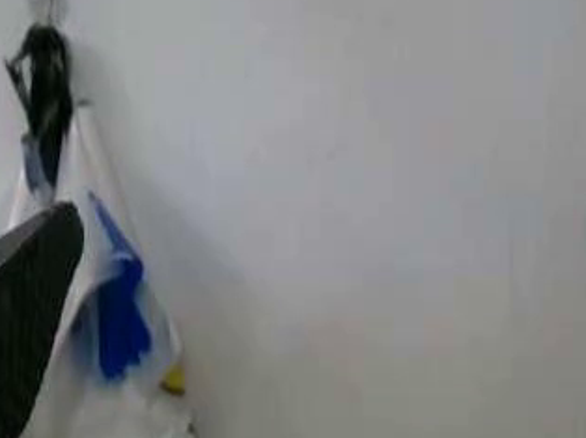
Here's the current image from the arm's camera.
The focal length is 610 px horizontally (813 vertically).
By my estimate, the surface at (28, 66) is 53.5 cm from the camera.
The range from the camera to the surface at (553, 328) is 54.0 cm.
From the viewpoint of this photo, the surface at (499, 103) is 51.7 cm away.
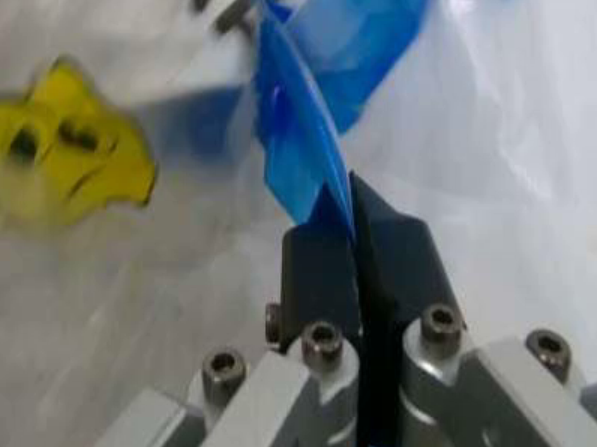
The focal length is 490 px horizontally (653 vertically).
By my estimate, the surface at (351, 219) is 11.8 cm from the camera.
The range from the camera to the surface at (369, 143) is 27.5 cm.
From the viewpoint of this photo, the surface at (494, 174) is 25.2 cm away.
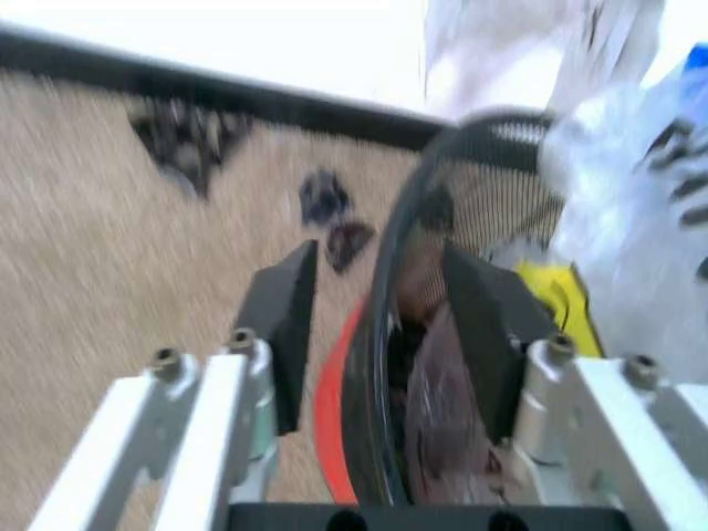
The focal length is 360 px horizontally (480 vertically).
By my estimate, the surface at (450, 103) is 45.7 cm from the camera.
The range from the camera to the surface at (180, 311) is 36.5 cm.
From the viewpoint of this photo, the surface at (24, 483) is 29.2 cm away.
